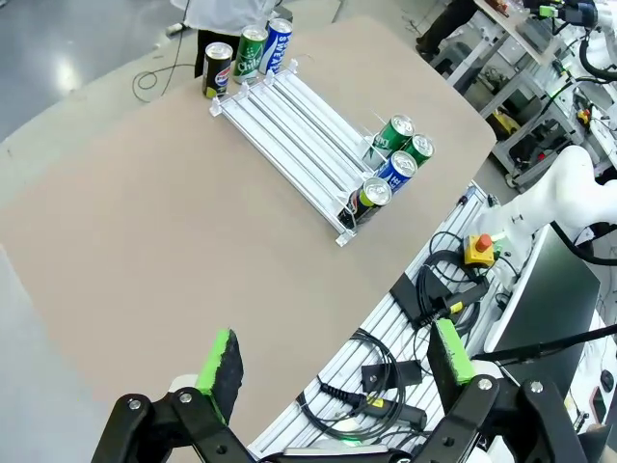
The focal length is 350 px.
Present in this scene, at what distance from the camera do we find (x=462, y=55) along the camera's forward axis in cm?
209.1

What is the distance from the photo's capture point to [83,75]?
60.56 inches

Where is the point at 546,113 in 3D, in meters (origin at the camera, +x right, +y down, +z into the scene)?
(1.403, -0.815, 1.677)

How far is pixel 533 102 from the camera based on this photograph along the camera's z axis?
2.185 metres

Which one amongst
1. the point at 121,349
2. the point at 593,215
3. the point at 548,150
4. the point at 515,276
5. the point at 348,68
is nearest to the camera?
the point at 121,349

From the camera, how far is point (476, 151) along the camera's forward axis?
0.888 m

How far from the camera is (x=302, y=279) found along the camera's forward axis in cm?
60.5

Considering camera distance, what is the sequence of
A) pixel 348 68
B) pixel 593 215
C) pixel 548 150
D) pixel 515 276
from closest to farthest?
1. pixel 593 215
2. pixel 348 68
3. pixel 515 276
4. pixel 548 150

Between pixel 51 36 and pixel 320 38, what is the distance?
215.8cm

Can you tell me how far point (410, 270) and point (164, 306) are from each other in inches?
23.29

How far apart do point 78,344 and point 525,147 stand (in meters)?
2.845

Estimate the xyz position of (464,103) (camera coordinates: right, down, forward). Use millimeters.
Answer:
(466, -449, 956)

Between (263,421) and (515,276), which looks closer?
(263,421)

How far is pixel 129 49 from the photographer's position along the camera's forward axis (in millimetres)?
1703

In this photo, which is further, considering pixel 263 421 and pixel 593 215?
pixel 593 215

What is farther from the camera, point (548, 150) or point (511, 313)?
point (548, 150)

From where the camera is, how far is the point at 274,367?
0.540 metres

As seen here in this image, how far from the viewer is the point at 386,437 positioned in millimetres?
668

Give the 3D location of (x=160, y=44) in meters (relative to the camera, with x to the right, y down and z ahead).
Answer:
(-0.973, -1.277, 1.785)

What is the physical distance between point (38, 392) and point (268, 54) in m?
1.517

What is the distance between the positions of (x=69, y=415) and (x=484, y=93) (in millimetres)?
3571

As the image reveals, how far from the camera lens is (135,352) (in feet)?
1.559

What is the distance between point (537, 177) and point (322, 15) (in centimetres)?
206.5
